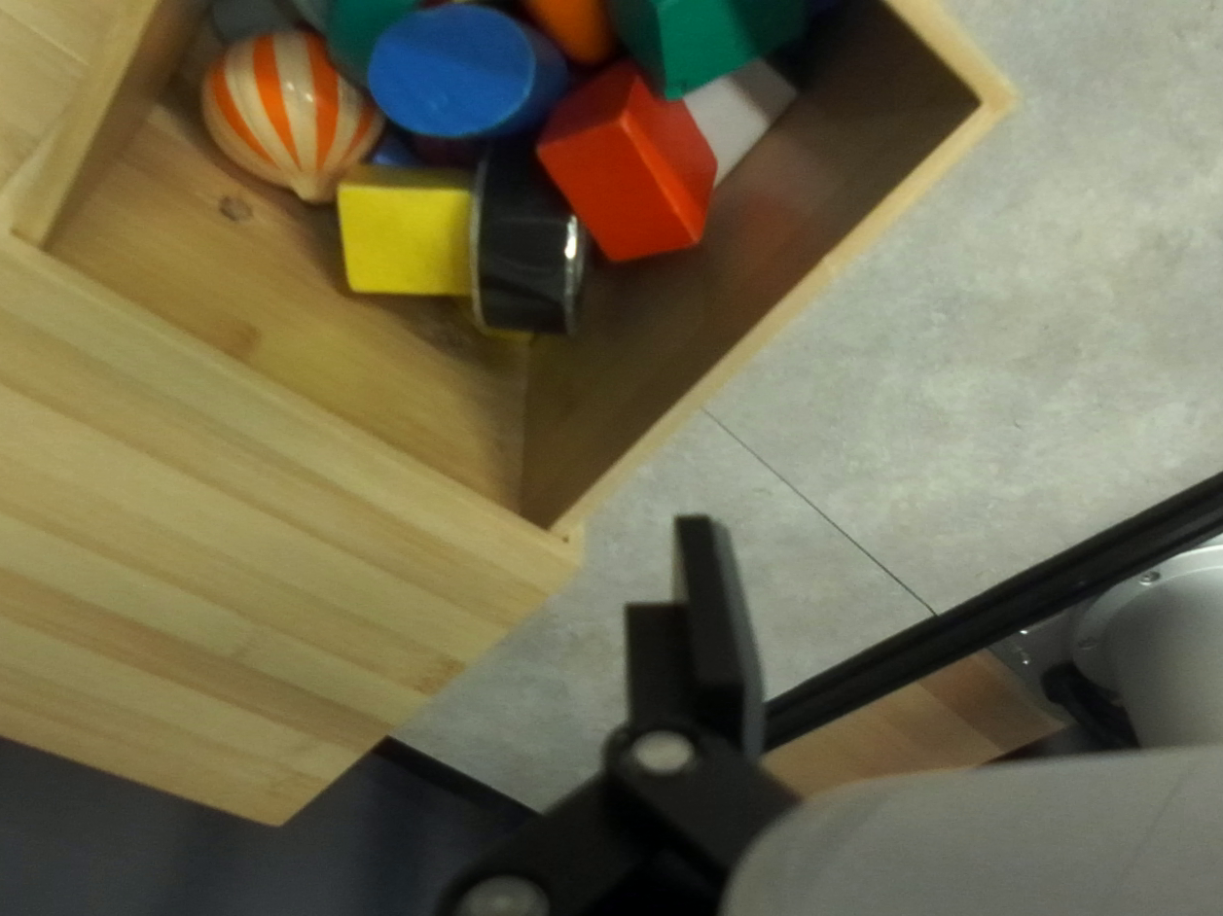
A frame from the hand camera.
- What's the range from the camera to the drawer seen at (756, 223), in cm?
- I'd say 28.6 cm.
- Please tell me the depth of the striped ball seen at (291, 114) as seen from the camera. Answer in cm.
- That's 29.8 cm.
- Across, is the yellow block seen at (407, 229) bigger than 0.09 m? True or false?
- false
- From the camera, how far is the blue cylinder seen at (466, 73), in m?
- Close to 0.268 m.
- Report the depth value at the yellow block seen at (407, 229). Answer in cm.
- Roughly 31.0 cm from the viewpoint.
